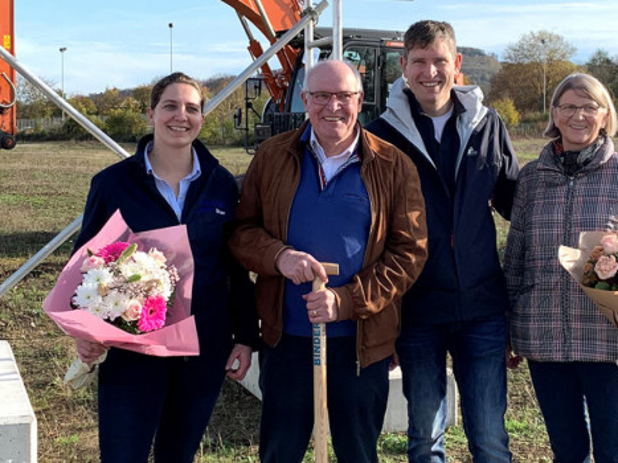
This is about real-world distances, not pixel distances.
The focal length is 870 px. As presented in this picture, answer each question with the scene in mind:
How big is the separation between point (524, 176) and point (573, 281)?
18.7 inches

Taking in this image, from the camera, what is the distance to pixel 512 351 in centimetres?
355

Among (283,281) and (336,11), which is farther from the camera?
(336,11)

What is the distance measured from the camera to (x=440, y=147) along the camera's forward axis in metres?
3.42

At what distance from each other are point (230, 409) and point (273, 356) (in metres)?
2.38

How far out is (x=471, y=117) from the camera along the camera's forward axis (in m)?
3.42

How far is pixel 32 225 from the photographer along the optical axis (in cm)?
1383

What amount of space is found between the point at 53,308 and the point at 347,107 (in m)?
1.25

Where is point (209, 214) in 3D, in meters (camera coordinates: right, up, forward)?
(-0.37, 0.06, 3.24)

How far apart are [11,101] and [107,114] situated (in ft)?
135

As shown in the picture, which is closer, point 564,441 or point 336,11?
point 564,441

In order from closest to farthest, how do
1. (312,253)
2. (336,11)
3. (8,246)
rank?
(312,253), (336,11), (8,246)

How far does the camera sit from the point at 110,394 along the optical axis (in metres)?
3.18

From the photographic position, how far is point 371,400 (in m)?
3.25

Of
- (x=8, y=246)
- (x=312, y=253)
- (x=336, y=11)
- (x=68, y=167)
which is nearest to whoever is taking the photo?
(x=312, y=253)

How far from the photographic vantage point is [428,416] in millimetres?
3450

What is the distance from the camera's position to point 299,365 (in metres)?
3.23

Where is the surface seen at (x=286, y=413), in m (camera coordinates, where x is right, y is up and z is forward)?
(-0.08, -0.68, 3.25)

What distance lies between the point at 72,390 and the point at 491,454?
338 centimetres

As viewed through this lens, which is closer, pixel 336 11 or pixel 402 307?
pixel 402 307

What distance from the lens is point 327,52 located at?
1278 centimetres

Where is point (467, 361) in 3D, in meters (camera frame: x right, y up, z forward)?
(0.63, -0.52, 3.45)

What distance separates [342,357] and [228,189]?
771mm
